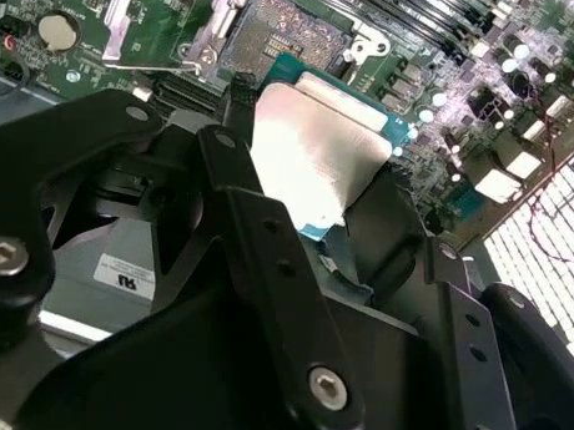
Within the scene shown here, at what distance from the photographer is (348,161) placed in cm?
14.9

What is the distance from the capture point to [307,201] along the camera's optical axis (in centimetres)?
15.8

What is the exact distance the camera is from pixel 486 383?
8.0 cm

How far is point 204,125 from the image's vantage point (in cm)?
12.0

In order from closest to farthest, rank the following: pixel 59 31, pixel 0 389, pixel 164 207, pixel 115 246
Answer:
pixel 0 389, pixel 164 207, pixel 115 246, pixel 59 31

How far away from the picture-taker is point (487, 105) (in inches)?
11.15

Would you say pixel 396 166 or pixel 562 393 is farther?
pixel 396 166

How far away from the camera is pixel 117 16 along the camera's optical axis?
209 millimetres

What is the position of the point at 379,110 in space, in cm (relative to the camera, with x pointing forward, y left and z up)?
(14.2, -2.7, 3.0)

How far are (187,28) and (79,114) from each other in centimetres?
19.2

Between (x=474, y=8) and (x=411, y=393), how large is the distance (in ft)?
0.77

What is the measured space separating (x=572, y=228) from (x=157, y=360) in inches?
10.04

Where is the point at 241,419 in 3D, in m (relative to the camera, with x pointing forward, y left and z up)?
(0.062, 0.006, -0.025)

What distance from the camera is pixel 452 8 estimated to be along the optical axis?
25.4 centimetres

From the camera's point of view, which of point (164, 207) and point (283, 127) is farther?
point (283, 127)

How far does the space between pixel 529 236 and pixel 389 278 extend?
0.19 m

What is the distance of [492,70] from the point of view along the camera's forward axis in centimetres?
28.0

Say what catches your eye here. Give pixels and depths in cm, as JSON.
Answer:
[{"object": "cpu", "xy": [307, 138], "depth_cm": 14.4}, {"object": "cover", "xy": [124, 8], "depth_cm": 20.8}]
